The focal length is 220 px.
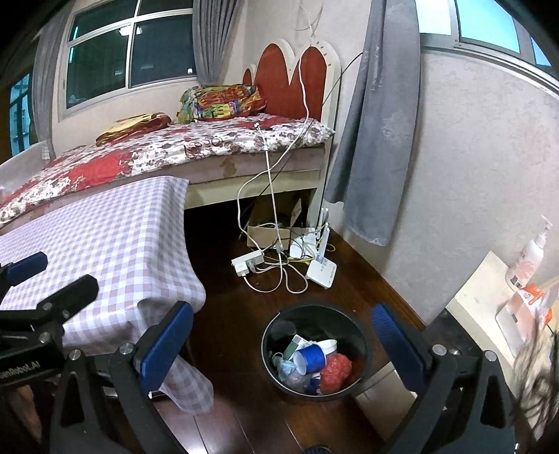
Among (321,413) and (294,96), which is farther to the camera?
(294,96)

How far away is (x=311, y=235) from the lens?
1088mm

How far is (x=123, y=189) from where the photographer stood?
52.7 centimetres

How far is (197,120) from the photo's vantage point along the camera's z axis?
1207mm

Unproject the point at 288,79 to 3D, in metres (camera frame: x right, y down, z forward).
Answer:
(0.039, -0.923, 0.972)

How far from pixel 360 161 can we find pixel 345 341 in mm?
500

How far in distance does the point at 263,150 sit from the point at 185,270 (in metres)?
0.55

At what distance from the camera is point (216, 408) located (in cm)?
45.5

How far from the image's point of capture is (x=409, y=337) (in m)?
0.07

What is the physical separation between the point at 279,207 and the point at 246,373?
0.85 meters

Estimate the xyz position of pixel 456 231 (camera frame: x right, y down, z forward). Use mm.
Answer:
(516, -29, 477)

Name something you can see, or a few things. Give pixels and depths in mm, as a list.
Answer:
- trash bin (314, 353): 467 mm
- red wad (335, 371): 433 mm

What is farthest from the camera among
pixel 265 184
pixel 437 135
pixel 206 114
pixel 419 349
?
pixel 206 114

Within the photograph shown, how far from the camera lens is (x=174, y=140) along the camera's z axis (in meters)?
0.67

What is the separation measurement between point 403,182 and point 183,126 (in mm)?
1216

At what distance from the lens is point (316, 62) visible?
0.72 meters

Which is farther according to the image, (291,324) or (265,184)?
(265,184)

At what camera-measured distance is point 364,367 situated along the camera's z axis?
0.37 metres
